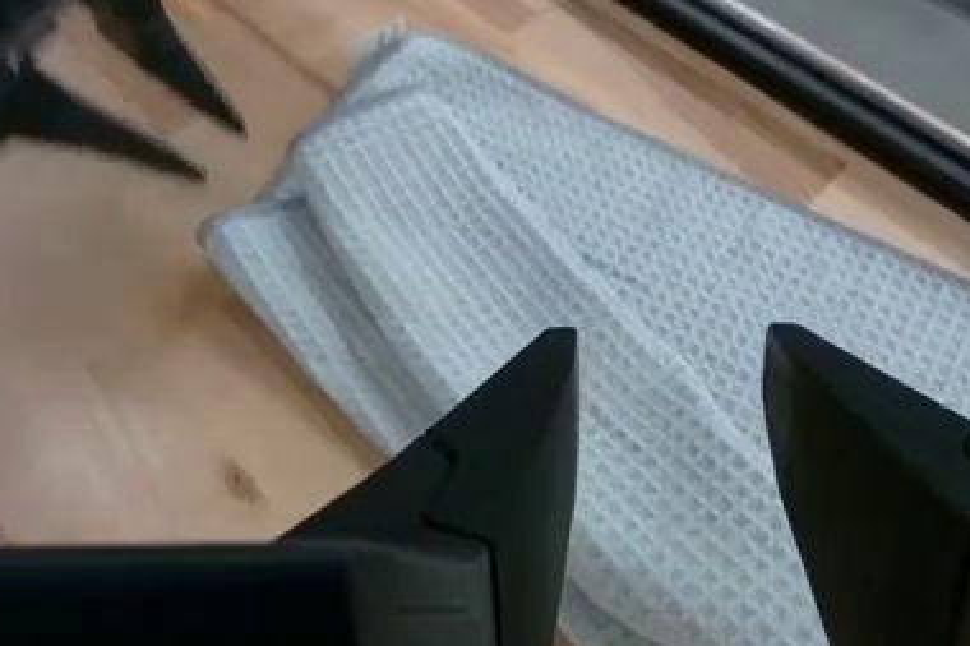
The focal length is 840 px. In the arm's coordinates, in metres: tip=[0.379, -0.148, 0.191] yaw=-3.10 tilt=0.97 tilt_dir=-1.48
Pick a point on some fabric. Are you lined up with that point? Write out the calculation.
Fabric: pixel (473, 218)
Where the gripper would land if lowered straight down: (683, 632)
Gap right in the picture ≈ -0.081 m
Gap up in the picture ≈ 0.157 m
Picture right, in the arm's axes = (cos(yaw), sin(yaw)) = (cos(-3.10), sin(-3.10)) = (-0.999, -0.042)
Picture up, in the arm's axes = (-sin(yaw), cos(yaw)) = (0.042, -0.999)
Move = gap right × picture right + gap up × picture up = -0.081 × (-0.999, -0.042) + 0.157 × (0.042, -0.999) = (0.088, -0.153) m
Target = tip + move = (0.379, -0.148) + (0.088, -0.153) = (0.467, -0.301) m
Length of the move = √(0.088² + (-0.153)²) = 0.177 m
Lined up (within 0.02 m)? 0.177 ≥ 0.02, so no
